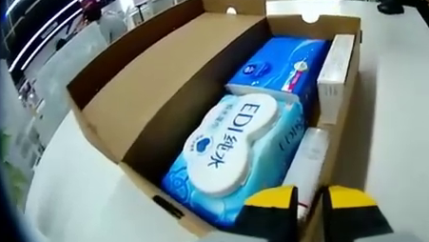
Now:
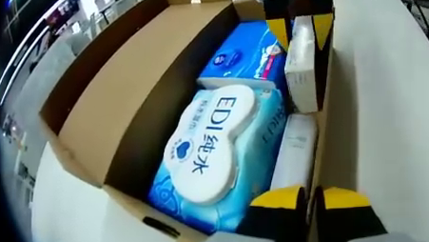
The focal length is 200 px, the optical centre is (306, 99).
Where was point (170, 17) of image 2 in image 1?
[205, 23]
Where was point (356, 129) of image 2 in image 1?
[370, 149]
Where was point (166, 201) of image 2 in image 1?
[178, 188]
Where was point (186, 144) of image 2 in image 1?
[207, 140]
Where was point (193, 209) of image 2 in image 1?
[202, 198]
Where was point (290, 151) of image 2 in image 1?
[303, 160]
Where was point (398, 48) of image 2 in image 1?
[421, 74]
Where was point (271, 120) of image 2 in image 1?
[289, 130]
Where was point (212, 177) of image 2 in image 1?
[225, 173]
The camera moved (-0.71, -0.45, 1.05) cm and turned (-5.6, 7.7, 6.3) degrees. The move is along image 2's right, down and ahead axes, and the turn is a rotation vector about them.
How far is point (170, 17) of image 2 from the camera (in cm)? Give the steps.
In image 1: (205, 23)
Lens distortion: too large to triangulate
Depth ≈ 24.1 cm
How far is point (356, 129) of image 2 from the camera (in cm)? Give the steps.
In image 1: (370, 149)
Lens distortion: too large to triangulate
Depth ≈ 21.4 cm
